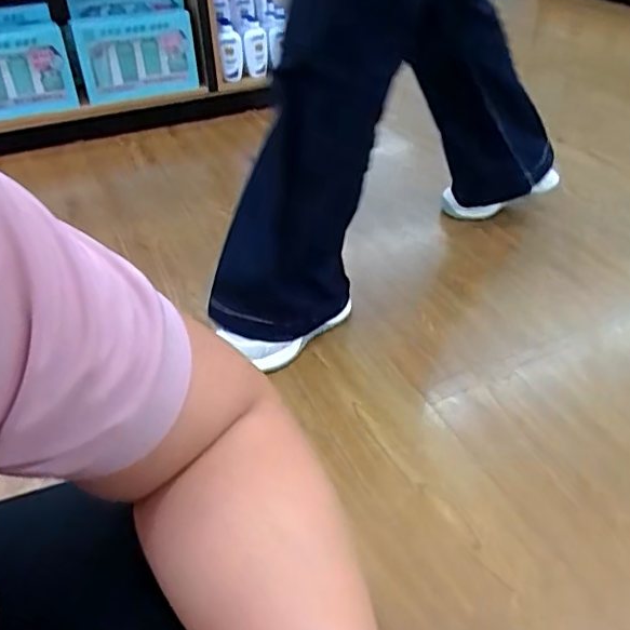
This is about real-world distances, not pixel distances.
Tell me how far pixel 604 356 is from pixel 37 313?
0.92 metres

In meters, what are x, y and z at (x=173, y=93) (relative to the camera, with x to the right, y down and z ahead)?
(-0.392, -0.615, 1.742)

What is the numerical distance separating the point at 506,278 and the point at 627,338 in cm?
26.9

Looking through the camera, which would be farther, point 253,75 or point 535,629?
point 253,75

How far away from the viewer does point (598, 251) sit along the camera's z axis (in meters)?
1.16

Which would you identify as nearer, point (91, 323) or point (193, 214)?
point (91, 323)

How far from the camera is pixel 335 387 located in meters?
0.91

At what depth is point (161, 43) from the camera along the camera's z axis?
1635 millimetres

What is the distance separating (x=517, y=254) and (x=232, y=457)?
103.1 cm

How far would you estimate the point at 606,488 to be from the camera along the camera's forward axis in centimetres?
77.6

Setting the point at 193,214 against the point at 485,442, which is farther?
the point at 193,214

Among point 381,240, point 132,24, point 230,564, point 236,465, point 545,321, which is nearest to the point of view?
point 230,564

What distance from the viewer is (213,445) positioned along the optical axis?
11.96 inches

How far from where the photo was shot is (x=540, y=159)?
1.23 meters

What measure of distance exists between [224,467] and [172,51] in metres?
1.59

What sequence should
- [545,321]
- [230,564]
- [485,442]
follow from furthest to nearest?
[545,321] → [485,442] → [230,564]

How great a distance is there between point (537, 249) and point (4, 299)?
1148 millimetres

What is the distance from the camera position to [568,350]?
96.8 centimetres

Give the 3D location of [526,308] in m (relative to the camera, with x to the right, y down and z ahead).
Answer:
(0.367, -0.011, 1.070)

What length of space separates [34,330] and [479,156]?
1.17 m

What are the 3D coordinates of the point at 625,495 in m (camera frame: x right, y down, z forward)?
(0.386, 0.224, 0.768)

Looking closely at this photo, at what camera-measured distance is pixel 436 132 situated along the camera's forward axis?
1311 mm

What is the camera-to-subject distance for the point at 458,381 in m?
0.94
